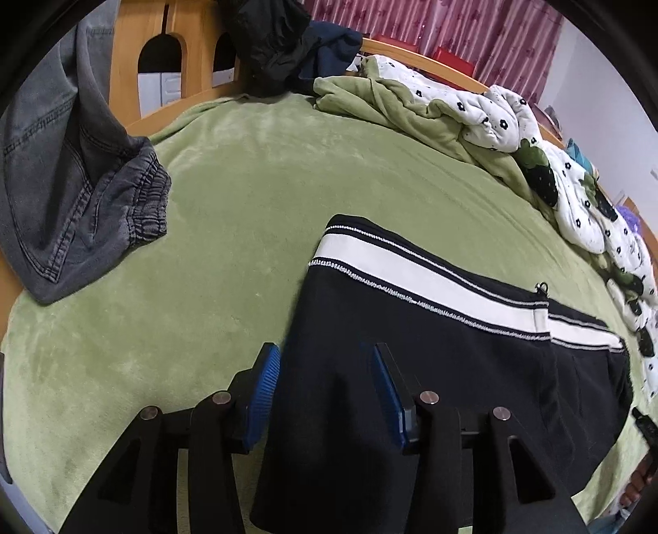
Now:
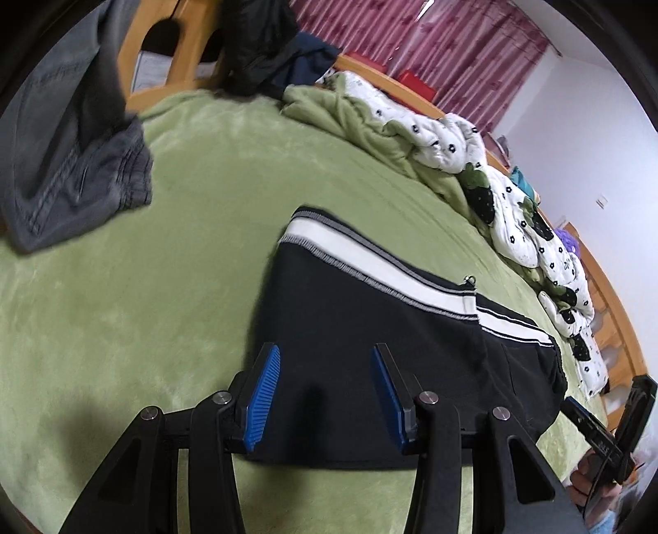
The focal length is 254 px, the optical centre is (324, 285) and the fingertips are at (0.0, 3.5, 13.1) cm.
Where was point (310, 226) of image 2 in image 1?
[345, 241]
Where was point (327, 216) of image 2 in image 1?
[368, 226]
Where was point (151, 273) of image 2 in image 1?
[167, 316]
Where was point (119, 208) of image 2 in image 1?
[130, 244]
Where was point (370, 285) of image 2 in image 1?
[424, 308]
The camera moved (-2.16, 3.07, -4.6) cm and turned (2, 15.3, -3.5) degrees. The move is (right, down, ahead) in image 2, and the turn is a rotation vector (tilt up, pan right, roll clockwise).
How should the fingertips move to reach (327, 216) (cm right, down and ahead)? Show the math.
In image 1: (368, 226)
Lens distortion: small
Corrected for the turn = (368, 226) rotated by (-2, -15.3, 3.5) degrees = (303, 237)
Shift in x = 303 - 327 = -24 px
Pixels from centre = 303 - 324 = -21 px
Depth = (focal length * move right - pixels from centre * move ahead) / shift = (254 * (-2.16) - (-21) * (-4.6)) / (-24) = (-548.64 - 96.6) / (-24) = -645.24 / (-24) = 26.9 cm
Right of the camera: about 0.3 cm
Down from the camera: about -7.5 cm
From the fingertips = (right, down, depth) - fingertips = (0.3, -7.5, 26.9) - (0.0, 3.5, 13.1) = (0.3, -11.0, 13.8) cm
Would the fingertips close on that exact spot? no
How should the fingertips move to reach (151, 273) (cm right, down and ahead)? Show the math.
In image 1: (167, 316)
Lens distortion: significant, but it mostly cancels in the depth
Corrected for the turn = (167, 316) rotated by (-2, -15.3, 3.5) degrees = (48, 319)
Shift in x = 48 - 151 = -103 px
Pixels from centre = 48 - 324 = -276 px
Depth = (focal length * move right - pixels from centre * move ahead) / shift = (254 * (-2.16) - (-276) * (-4.6)) / (-103) = (-548.64 - 1269.6) / (-103) = -1818.24 / (-103) = 17.7 cm
Right of the camera: about -14.5 cm
Down from the camera: about -1.0 cm
From the fingertips = (right, down, depth) - fingertips = (-14.5, -1.0, 17.7) - (0.0, 3.5, 13.1) = (-14.5, -4.5, 4.6) cm
Would the fingertips close on that exact spot? no
